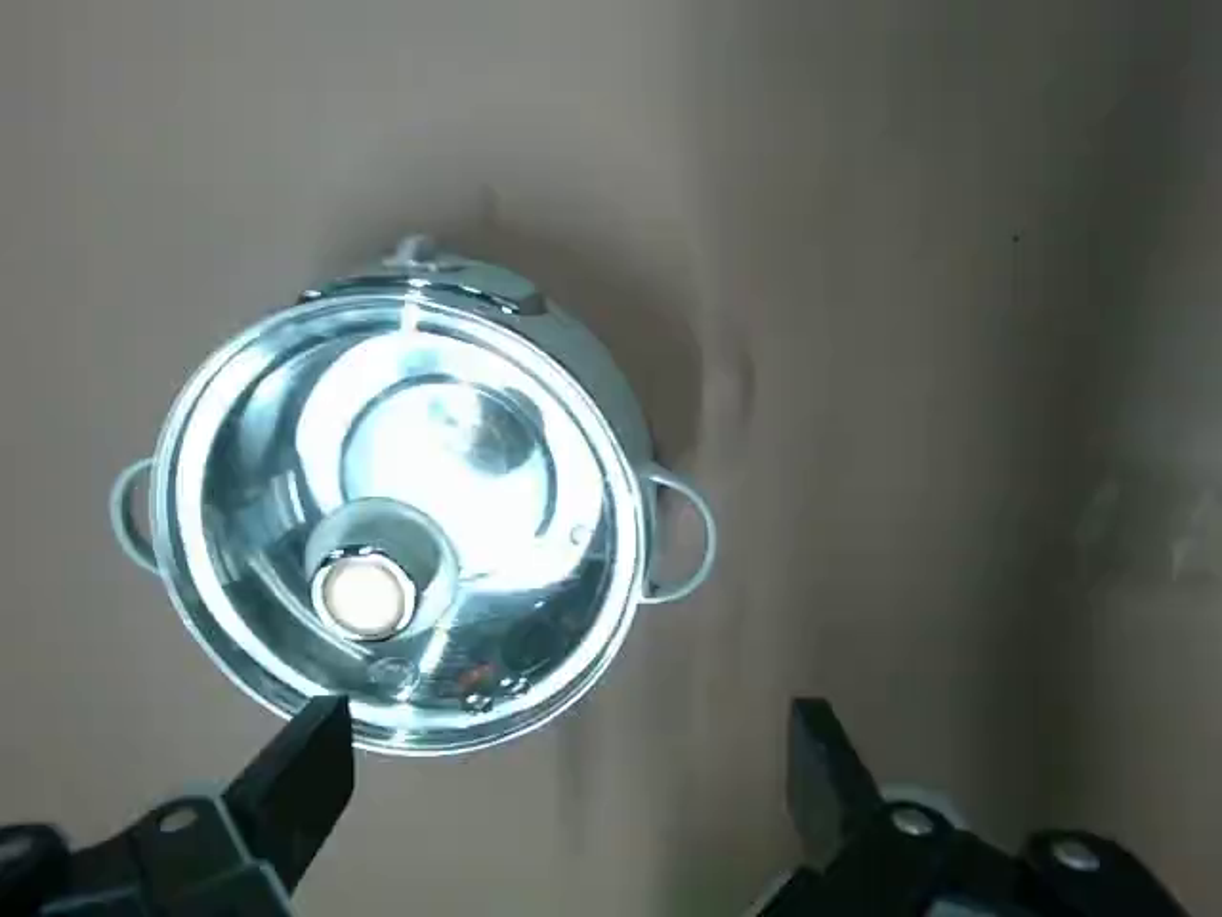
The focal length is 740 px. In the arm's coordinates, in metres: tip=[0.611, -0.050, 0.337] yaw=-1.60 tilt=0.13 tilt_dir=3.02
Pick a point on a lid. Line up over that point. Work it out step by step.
Lid: pixel (401, 526)
Going straight down, the gripper lands at: (609, 465)
Gap right in the image ≈ -0.091 m
Gap up in the image ≈ -0.018 m
Image right, in the arm's axes = (cos(yaw), sin(yaw)) = (cos(-1.60), sin(-1.60)) = (-0.029, -1.000)
Image up, in the arm's axes = (-sin(yaw), cos(yaw)) = (1.000, -0.029)
Move = gap right · image right + gap up · image up = -0.091 · (-0.029, -1.000) + (-0.018) · (1.000, -0.029) = (-0.015, 0.092) m
Target = tip + move = (0.611, -0.050) + (-0.015, 0.092) = (0.596, 0.042) m
Distance to move = √((-0.015)² + 0.092²) = 0.093 m
Already lined up (within 0.02 m)? 0.093 ≥ 0.02, so no
